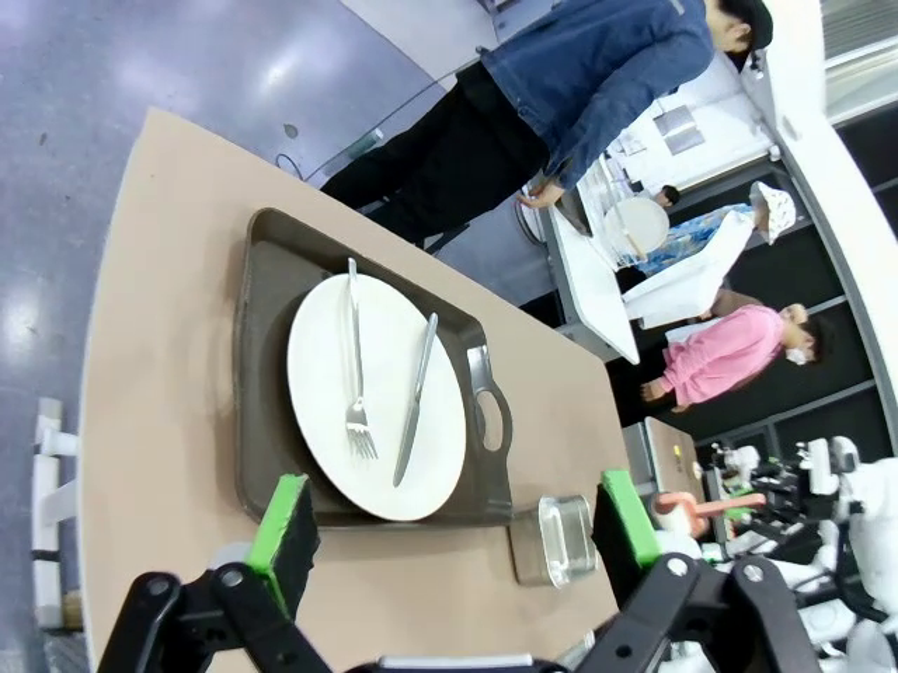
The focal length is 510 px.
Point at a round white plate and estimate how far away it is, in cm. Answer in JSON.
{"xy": [386, 363], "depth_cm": 53.0}
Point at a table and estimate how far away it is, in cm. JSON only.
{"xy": [156, 351], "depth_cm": 33.3}
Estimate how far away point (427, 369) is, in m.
0.58
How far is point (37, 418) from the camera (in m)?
0.94
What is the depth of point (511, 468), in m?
0.70
